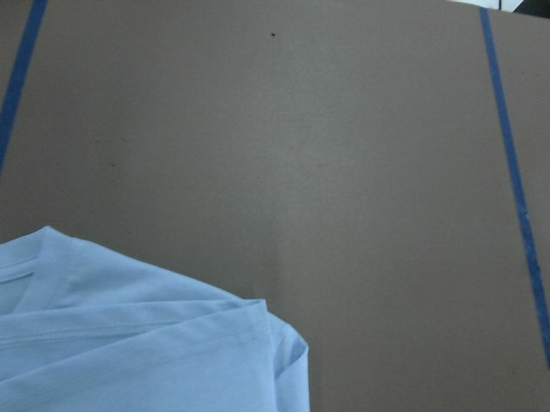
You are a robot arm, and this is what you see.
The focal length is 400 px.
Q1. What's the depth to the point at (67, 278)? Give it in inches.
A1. About 10 in

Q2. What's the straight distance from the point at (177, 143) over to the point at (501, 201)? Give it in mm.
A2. About 267 mm

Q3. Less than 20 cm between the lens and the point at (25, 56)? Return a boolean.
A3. False

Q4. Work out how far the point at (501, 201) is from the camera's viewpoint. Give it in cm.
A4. About 33 cm

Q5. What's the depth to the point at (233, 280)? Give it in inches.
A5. About 11 in

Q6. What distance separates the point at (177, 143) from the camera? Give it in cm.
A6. About 29 cm

